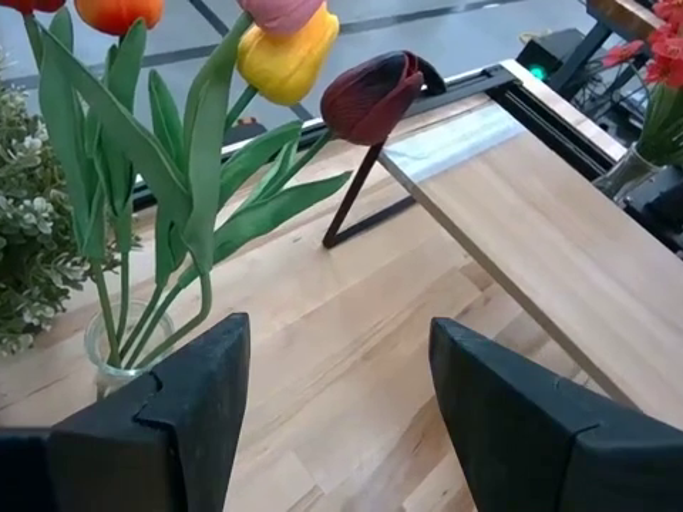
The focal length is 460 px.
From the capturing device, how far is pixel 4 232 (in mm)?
223

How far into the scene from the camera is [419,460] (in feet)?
1.339

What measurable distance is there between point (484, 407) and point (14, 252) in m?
0.257

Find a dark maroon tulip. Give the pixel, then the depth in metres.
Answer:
(372, 97), 0.193 metres

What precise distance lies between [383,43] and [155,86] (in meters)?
2.717

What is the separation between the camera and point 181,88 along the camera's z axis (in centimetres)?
184.6

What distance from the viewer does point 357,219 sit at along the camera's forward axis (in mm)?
550

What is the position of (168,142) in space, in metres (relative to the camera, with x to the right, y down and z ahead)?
(-0.078, -0.051, 0.201)

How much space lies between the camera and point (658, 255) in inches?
17.63

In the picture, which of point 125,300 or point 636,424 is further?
point 125,300

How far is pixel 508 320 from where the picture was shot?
21.38 inches

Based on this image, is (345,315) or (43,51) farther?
(345,315)

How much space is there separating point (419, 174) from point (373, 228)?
0.163m

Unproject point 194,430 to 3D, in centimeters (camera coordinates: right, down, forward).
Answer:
(-2.2, 2.6, 6.6)

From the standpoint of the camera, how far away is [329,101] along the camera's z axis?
0.657 feet

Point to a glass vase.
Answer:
(124,357)

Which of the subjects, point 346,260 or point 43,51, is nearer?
point 43,51

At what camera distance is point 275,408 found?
39.0 cm
